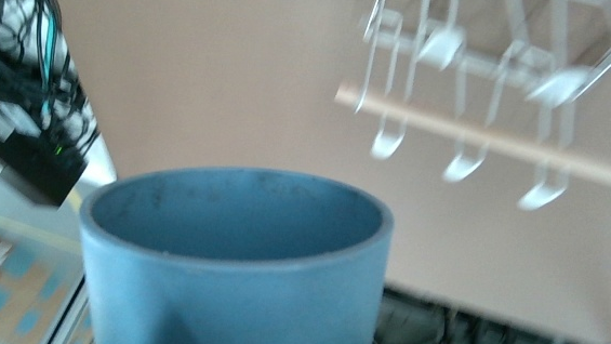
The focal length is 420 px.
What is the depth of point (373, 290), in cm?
11.0
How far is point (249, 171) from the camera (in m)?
0.152
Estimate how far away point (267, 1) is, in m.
0.456
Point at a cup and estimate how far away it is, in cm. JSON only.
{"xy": [235, 278], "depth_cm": 9.1}
